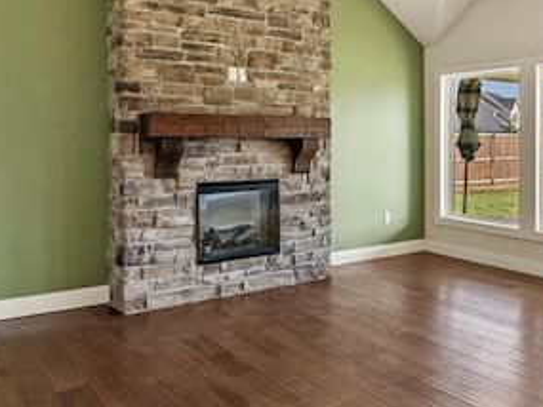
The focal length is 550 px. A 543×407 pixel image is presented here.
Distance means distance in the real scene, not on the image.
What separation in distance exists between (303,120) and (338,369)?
241 cm

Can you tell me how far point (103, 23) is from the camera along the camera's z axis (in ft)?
14.8

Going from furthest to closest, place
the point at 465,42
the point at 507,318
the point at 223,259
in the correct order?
the point at 465,42
the point at 223,259
the point at 507,318

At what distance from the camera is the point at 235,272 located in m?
4.97

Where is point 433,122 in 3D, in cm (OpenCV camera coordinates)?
(193, -96, 634)

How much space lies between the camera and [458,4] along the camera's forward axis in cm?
560

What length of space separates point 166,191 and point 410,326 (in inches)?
84.2

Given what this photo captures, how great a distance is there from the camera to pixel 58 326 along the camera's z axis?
13.9 ft

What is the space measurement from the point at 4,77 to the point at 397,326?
3389 mm

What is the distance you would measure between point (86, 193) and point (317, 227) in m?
2.10

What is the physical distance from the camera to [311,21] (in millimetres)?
5203

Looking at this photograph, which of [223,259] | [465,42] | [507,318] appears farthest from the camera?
[465,42]

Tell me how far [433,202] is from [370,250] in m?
1.00

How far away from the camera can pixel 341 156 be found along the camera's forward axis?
19.4 ft

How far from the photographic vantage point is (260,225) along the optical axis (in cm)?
514

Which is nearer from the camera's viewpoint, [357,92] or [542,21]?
[542,21]

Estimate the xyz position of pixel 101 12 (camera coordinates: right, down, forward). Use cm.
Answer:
(-137, -158, 451)

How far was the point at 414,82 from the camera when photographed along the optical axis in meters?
6.34

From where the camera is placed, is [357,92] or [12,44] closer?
[12,44]

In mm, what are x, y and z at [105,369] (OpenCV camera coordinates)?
(-931, 930, 3455)

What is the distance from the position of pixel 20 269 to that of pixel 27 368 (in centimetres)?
112

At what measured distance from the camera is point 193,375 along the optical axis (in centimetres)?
334
